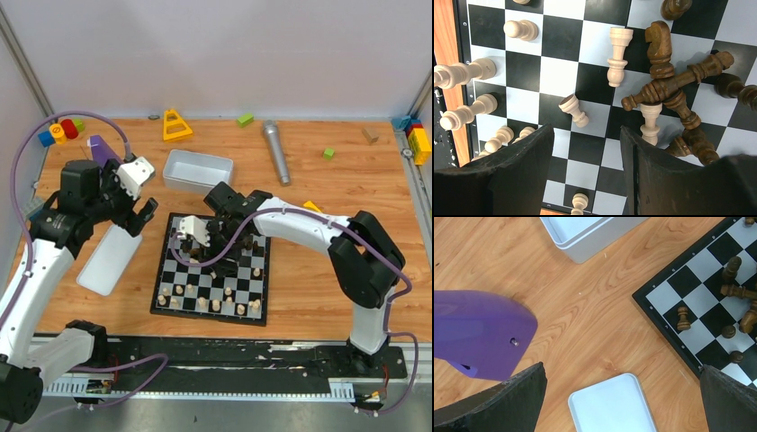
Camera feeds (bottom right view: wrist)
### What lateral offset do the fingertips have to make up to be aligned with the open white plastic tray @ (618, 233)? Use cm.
0.9 to the left

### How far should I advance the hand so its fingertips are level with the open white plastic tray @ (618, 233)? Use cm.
26.2

